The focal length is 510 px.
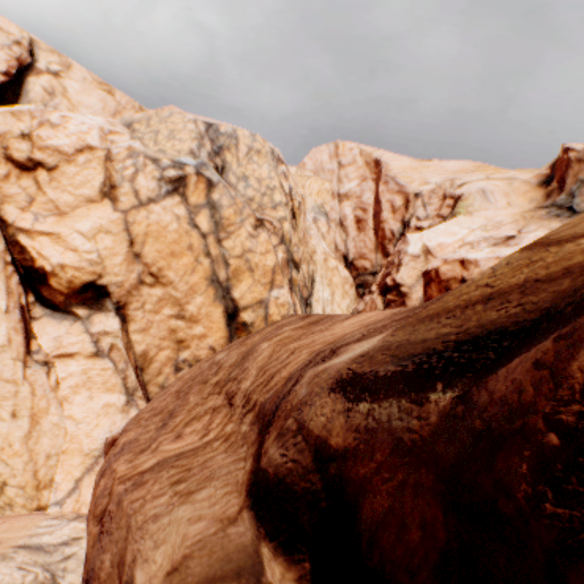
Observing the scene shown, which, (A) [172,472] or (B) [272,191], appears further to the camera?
(B) [272,191]

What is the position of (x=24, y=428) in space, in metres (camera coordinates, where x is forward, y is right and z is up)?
(20.16, -10.90, -5.62)

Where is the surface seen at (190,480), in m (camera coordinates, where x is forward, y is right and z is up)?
(5.32, -1.12, -2.08)

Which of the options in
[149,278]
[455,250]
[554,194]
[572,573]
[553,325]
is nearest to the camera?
[572,573]

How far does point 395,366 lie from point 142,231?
83.3 feet

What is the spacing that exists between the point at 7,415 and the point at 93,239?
959 cm

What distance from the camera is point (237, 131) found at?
34.1 m

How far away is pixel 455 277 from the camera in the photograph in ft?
89.4

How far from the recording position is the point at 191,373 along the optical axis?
810cm

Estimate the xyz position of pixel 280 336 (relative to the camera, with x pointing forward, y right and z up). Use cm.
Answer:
(700, -16, -65)

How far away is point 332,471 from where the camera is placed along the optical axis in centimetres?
351

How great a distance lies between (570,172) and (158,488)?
38471 millimetres

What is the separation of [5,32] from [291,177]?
18488 millimetres

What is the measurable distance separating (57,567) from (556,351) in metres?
17.8

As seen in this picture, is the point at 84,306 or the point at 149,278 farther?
the point at 149,278

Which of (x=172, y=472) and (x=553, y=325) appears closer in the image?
(x=553, y=325)

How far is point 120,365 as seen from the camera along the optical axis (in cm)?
2430

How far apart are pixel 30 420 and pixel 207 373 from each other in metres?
16.6

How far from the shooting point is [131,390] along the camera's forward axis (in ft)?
79.2

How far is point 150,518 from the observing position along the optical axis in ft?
16.5

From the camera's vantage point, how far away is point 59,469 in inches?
819

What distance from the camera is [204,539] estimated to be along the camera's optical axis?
169 inches

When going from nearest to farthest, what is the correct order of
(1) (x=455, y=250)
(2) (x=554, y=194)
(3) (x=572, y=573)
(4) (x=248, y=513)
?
(3) (x=572, y=573) → (4) (x=248, y=513) → (1) (x=455, y=250) → (2) (x=554, y=194)
